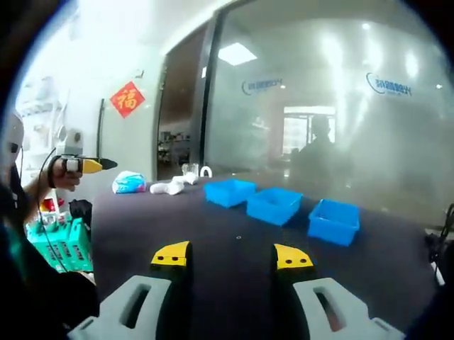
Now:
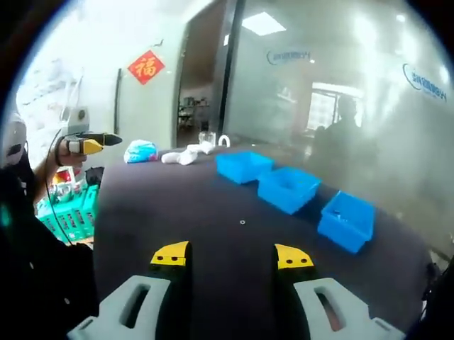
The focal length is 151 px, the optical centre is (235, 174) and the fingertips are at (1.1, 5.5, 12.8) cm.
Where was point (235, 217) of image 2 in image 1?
[230, 234]
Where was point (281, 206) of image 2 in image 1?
[270, 220]
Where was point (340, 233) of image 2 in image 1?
[330, 231]
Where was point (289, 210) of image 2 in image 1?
[278, 223]
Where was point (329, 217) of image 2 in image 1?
[317, 220]
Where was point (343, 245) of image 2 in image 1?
[335, 241]
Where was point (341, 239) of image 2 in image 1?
[331, 236]
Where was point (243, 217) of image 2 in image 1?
[238, 233]
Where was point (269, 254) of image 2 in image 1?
[269, 256]
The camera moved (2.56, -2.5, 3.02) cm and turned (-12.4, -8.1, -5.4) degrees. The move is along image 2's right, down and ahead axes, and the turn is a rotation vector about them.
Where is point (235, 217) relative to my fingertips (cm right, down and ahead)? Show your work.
In image 1: (230, 234)
Lens distortion: too large to triangulate
Depth by eye ≈ 29.0 cm
Right of the camera ≈ 0.2 cm
Down from the camera ≈ 8.4 cm
Offset = (right, down, depth) − fingertips = (0.2, 8.4, 29.0) − (1.1, 5.5, 12.8) = (-0.9, 2.9, 16.2) cm
Between the fingers? no
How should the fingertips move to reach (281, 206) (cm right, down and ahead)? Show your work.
In image 1: (270, 220)
Lens distortion: too large to triangulate
Depth by eye ≈ 32.4 cm
Right of the camera ≈ 10.4 cm
Down from the camera ≈ 7.2 cm
Offset = (right, down, depth) − fingertips = (10.4, 7.2, 32.4) − (1.1, 5.5, 12.8) = (9.3, 1.7, 19.6) cm
Between the fingers? no
